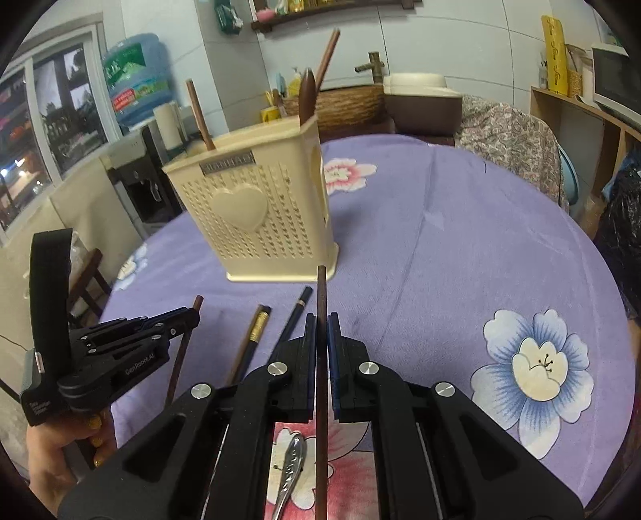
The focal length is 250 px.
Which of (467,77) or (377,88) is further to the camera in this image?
(467,77)

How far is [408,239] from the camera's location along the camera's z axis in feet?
0.911

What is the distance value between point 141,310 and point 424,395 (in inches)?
13.89

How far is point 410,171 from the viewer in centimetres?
39.8

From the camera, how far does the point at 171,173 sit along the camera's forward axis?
0.187m

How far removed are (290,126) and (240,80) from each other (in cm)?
92.6

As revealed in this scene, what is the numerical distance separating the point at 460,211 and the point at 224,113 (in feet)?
2.931

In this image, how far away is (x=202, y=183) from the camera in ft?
0.626

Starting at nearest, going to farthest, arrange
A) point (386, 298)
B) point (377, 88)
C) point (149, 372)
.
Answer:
point (149, 372), point (386, 298), point (377, 88)

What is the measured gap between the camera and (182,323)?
0.582 feet

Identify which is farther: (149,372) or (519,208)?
(519,208)

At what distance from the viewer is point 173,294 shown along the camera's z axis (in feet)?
0.935

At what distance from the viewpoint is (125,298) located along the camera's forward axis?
30.1 centimetres

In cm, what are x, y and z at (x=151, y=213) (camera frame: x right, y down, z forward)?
(-76.4, -20.2, 90.9)

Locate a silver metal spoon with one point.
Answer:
(290,471)

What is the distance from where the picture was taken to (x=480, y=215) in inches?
11.09

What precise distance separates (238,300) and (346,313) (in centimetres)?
12.0

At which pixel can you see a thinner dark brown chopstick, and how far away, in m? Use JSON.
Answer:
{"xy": [321, 303], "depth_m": 0.135}

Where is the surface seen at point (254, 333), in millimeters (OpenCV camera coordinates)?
(-61, 71, 217)
